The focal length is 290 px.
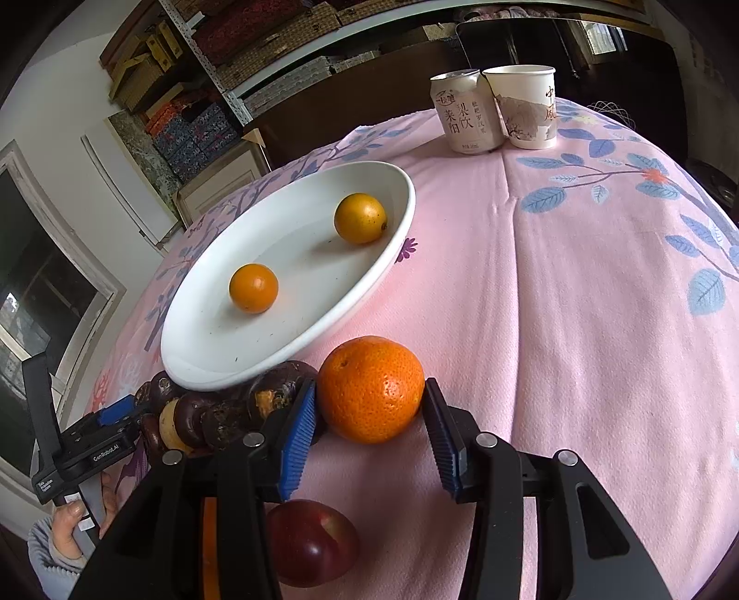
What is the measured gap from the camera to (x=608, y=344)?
0.09 m

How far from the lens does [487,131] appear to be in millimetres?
225

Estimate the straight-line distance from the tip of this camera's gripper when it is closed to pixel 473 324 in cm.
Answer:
6.0

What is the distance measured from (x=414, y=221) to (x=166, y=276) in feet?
1.57

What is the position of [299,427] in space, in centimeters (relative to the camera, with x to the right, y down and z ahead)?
(-2.4, 3.8, 8.8)

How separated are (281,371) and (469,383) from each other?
0.279 ft

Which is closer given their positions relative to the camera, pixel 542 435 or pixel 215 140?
pixel 542 435

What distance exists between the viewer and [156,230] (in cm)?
113.3

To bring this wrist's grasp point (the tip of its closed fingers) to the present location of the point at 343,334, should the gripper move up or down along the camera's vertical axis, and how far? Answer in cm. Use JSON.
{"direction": "up", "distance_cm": 2.5}

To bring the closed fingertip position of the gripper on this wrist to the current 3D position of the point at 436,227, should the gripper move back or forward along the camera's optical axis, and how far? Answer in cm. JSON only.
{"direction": "forward", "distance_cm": 6.7}

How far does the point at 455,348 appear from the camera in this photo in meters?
0.13

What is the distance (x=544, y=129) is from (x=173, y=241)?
5.386 ft

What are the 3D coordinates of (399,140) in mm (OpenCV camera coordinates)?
(40, -246, 344)

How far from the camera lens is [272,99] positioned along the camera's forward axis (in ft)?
2.88

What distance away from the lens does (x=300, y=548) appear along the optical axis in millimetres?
71

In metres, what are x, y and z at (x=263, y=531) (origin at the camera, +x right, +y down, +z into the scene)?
(-0.024, 0.048, 0.045)

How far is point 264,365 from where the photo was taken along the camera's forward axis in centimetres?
12.9

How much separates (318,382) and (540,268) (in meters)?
0.13

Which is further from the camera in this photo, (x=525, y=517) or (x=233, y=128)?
(x=233, y=128)

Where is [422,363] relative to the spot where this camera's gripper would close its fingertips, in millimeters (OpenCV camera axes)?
(24, -13, 8)

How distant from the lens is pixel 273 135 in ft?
3.14

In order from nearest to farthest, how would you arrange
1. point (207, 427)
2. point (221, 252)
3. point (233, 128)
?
point (207, 427) < point (221, 252) < point (233, 128)

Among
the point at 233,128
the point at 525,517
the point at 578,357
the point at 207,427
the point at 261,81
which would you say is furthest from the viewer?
the point at 233,128

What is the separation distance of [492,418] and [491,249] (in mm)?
103

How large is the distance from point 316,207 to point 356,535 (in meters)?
0.29

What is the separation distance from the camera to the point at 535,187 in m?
0.17

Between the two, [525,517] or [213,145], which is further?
[213,145]
